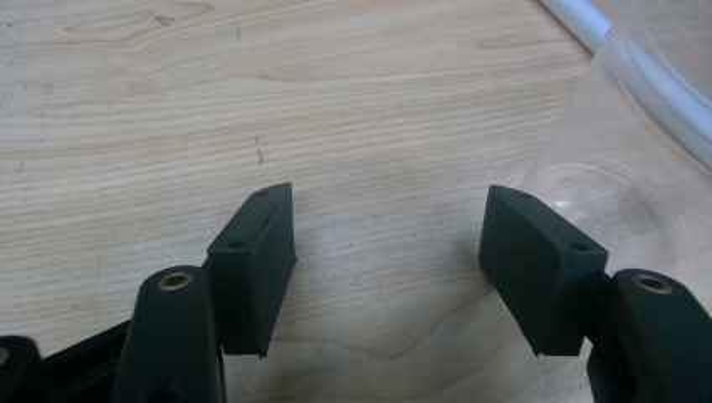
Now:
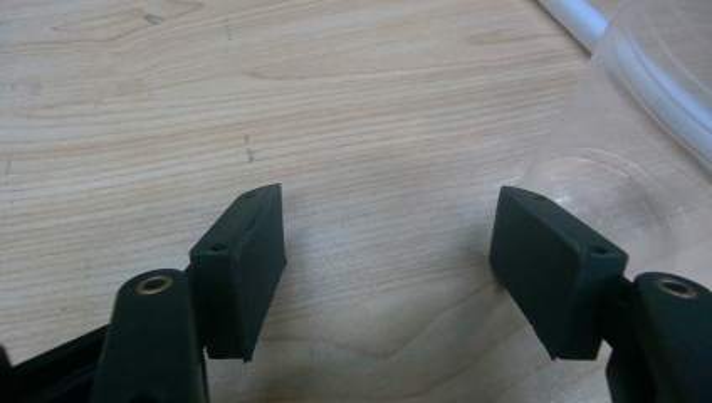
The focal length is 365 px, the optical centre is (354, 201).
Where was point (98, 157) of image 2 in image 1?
[109, 156]
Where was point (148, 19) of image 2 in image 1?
[159, 20]
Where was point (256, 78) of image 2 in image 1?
[265, 79]
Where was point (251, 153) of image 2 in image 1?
[261, 154]
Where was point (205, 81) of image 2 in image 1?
[216, 82]
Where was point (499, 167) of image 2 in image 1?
[507, 170]
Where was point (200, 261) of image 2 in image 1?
[218, 257]
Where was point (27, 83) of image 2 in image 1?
[40, 82]
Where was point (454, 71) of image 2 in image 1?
[462, 75]
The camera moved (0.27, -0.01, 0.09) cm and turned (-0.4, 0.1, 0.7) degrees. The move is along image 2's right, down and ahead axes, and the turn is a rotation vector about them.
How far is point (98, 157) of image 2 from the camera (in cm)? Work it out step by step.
Same point in image 1: (109, 156)
Lens distortion: small
With the camera's turn undone = (109, 156) rotated by (0.4, -0.1, -0.7) degrees = (107, 156)
Parallax in x = 107 - 98 = 9 px, too small to triangulate
Depth by eye ~ 12.2 cm
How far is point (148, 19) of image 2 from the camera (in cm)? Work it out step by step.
Same point in image 1: (159, 20)
Lens distortion: small
With the camera's turn undone = (159, 20) rotated by (0.4, -0.1, -0.7) degrees = (155, 19)
Parallax in x = 155 - 148 = 7 px, too small to triangulate
Depth by eye ~ 15.6 cm
